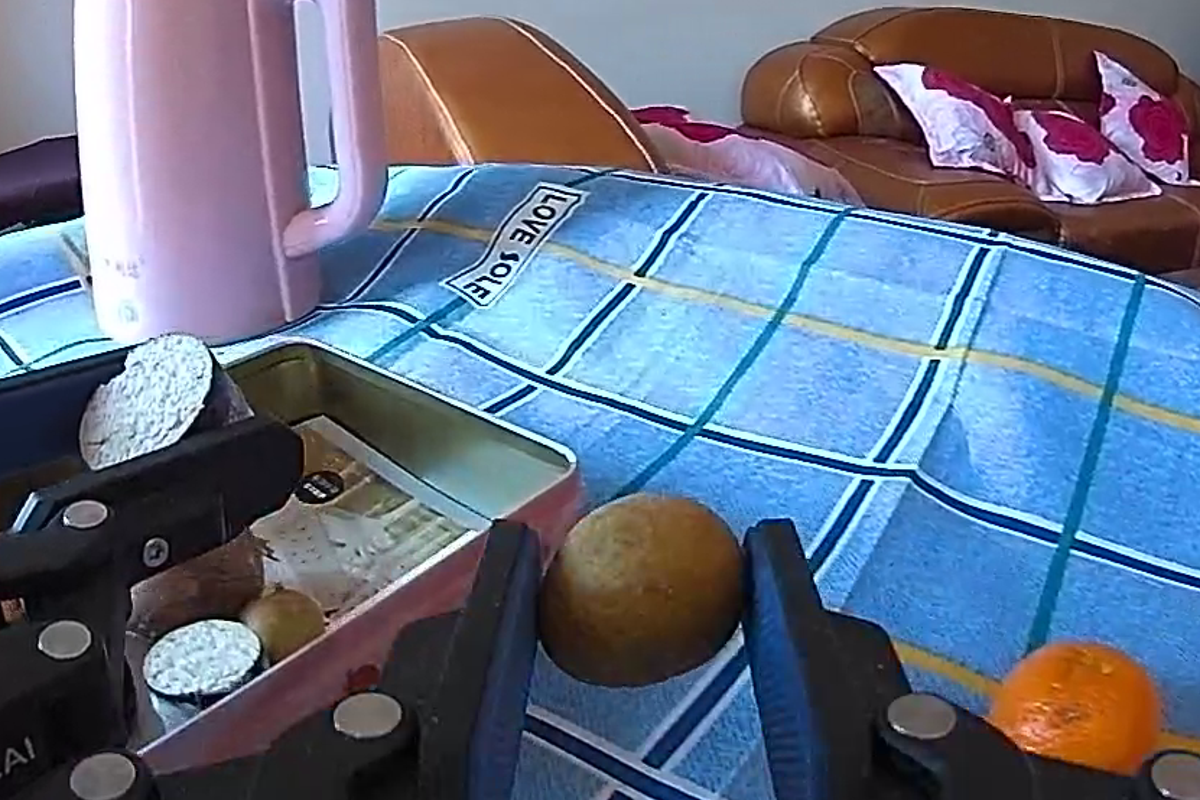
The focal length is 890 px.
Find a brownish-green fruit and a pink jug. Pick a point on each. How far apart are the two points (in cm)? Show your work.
Brownish-green fruit: at (641, 588), depth ≈ 10.9 cm
Pink jug: at (192, 159), depth ≈ 40.2 cm
Offset in the image plane ≈ 25.0 cm
Depth offset = 40.2 − 10.9 = 29.3 cm
Distance = √(offset in the image plane² + depth offset²) = √(25.0² + 29.3²) = 38.5 cm
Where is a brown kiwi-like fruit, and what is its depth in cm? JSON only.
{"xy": [280, 615], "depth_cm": 21.7}
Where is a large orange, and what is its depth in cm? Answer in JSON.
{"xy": [1083, 706], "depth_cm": 17.7}
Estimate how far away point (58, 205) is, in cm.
153.1
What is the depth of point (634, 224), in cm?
47.1
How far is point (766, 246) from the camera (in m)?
0.439
